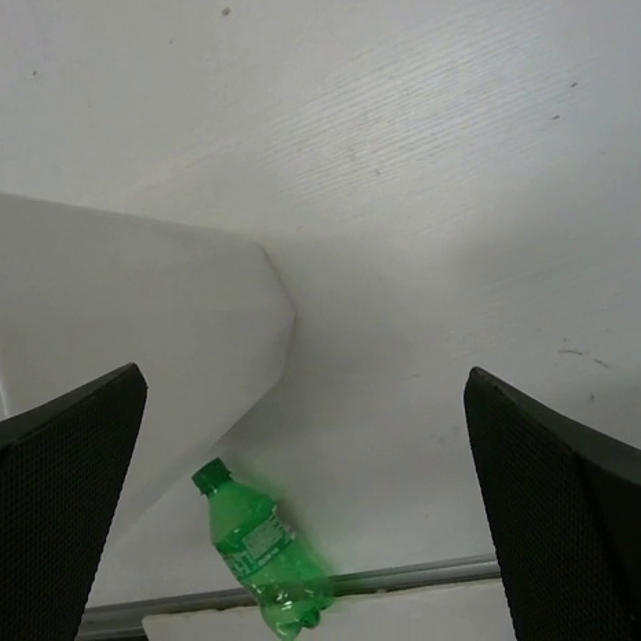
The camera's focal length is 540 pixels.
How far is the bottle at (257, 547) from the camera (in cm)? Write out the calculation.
True size ≈ 5.8 cm
Endpoints: (229, 567), (288, 527)
Size in pixels = √((288 - 229)² + (567 - 527)²) = 71 px
Distance = focal length × true size / size in pixels = 540 × 5.8 / 71 = 44.1 cm
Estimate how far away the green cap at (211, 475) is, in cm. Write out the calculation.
True size ≈ 2.9 cm
Endpoints: (197, 485), (226, 466)
Size in pixels = √((226 - 197)² + (485 - 466)²) = 35 px
Distance = focal length × true size / size in pixels = 540 × 2.9 / 35 = 44.7 cm
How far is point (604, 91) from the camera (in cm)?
34.3
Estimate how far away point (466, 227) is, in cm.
38.8
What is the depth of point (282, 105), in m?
0.42
